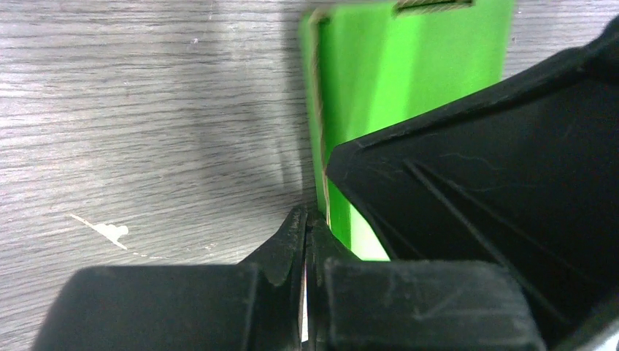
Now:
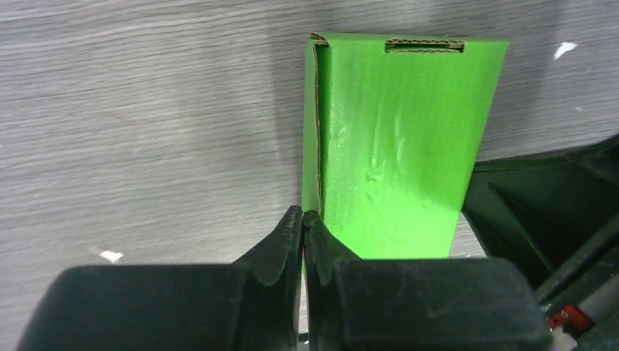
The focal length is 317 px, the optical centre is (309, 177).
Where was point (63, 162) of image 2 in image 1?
[60, 48]
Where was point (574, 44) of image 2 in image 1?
out of view
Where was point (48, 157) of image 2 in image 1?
[30, 33]
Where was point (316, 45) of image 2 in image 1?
moved
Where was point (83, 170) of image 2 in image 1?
[95, 66]
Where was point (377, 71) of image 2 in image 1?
moved
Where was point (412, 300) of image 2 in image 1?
on the gripper
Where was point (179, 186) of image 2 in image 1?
[247, 107]
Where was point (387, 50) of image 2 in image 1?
moved
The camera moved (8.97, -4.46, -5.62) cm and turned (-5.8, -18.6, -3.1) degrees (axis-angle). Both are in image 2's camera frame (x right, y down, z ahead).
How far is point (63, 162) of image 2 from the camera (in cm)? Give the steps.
In image 1: (60, 48)
Lens distortion: small
With the camera's turn undone = (60, 48) rotated by (5.8, 18.6, 3.1) degrees = (196, 25)
Shift in y = 25 - 162 = -137 px
Pixels from centre = 25 - 177 = -152 px
Depth = (focal length × move down - pixels from centre × move ahead) / shift = (317 × (-4.46) - (-152) × (-5.62)) / (-137) = (-1413.82 - 854.24) / (-137) = -2268.06 / (-137) = 16.6 cm
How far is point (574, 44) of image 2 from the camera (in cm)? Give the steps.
In image 1: out of view, so can't triangulate
Depth by eye ≈ 15.4 cm
